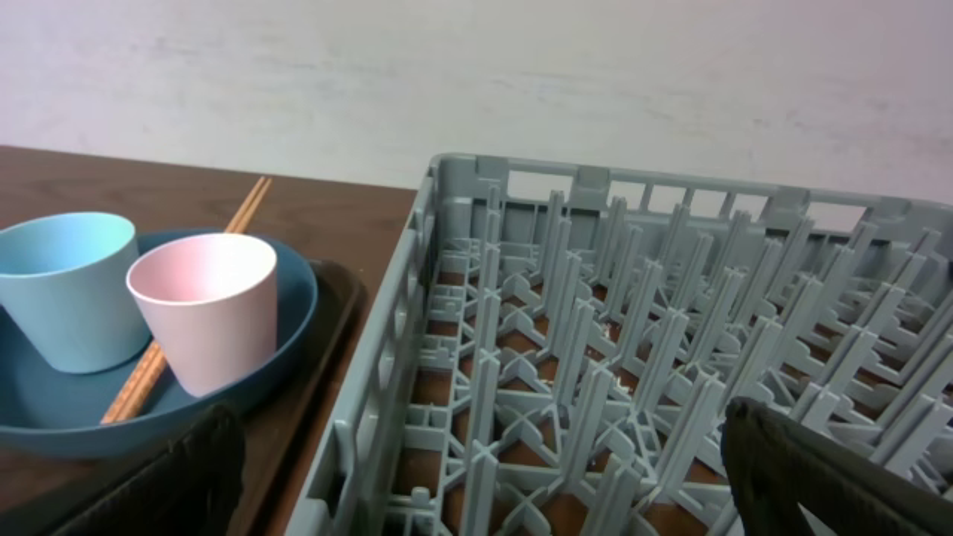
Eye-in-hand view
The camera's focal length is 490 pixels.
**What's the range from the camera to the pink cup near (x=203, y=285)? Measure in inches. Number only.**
12.0

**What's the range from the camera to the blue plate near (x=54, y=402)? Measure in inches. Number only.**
11.2

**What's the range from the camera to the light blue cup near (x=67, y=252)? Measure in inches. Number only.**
12.2

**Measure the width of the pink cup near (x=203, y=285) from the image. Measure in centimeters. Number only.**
7.2

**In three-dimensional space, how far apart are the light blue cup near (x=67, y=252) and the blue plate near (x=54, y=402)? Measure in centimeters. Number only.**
9.5

